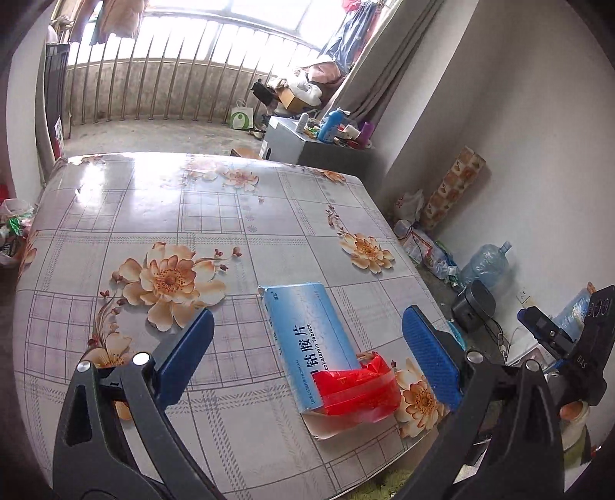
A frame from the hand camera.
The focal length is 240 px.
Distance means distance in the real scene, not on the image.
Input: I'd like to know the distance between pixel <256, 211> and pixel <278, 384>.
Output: 27 cm
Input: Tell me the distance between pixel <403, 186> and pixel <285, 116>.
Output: 97 cm
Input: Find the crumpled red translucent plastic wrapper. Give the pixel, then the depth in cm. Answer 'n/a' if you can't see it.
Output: <358, 388>, 18 cm
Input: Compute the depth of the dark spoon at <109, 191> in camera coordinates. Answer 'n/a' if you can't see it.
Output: n/a
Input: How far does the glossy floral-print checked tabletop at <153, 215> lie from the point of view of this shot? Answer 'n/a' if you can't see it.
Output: 29 cm
